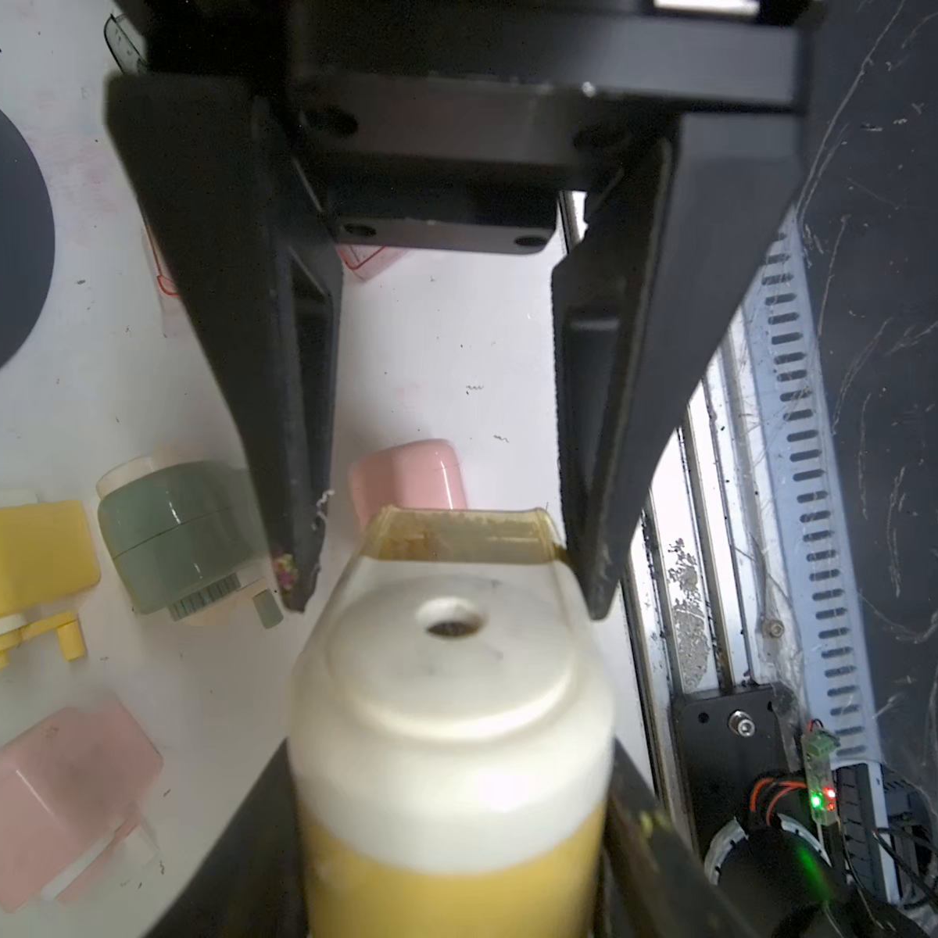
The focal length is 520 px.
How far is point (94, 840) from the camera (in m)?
0.26
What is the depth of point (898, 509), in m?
0.31
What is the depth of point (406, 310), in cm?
31.5
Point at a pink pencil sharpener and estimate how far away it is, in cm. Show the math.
Pixel: (39, 815)
Endpoints: (9, 743), (108, 861)
Size in pixels = sqrt((108 - 9)^2 + (861 - 743)^2) = 154 px
True size ≈ 7.6 cm
Depth = focal length * true size / size in pixels = 520 * 7.6 / 154 = 25.7 cm
